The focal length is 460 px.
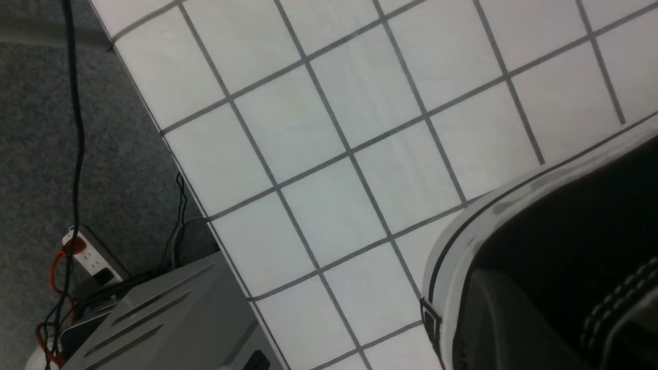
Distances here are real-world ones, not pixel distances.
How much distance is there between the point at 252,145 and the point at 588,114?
0.520 ft

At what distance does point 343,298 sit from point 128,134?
970mm

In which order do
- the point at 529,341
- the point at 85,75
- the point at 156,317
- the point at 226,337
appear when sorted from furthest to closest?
the point at 85,75 → the point at 156,317 → the point at 226,337 → the point at 529,341

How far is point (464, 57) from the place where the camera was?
214mm

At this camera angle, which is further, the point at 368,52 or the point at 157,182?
the point at 157,182

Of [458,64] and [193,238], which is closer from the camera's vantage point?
[458,64]

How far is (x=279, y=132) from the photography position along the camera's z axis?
0.740 feet

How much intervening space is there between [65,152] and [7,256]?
0.34 metres

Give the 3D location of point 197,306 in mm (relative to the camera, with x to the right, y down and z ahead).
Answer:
(-211, 183, 733)

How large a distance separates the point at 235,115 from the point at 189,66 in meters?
0.03

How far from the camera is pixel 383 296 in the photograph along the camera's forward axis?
0.785ft

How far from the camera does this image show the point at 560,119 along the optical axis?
0.714ft

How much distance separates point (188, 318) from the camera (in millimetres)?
714

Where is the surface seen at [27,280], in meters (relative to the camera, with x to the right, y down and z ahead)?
(-0.784, 0.233, 1.203)

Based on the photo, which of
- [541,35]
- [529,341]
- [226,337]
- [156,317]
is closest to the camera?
[529,341]

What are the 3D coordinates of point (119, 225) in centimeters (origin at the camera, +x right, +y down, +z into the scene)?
(-51.2, 8.5, 112.5)

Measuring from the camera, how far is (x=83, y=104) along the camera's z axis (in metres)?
1.06

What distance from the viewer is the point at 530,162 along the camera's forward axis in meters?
0.22

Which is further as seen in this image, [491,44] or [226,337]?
[226,337]

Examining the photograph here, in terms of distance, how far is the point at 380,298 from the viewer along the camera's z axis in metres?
0.24

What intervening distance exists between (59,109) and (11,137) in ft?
0.49

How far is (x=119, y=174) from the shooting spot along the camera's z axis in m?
1.10

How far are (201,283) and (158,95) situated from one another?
0.67m
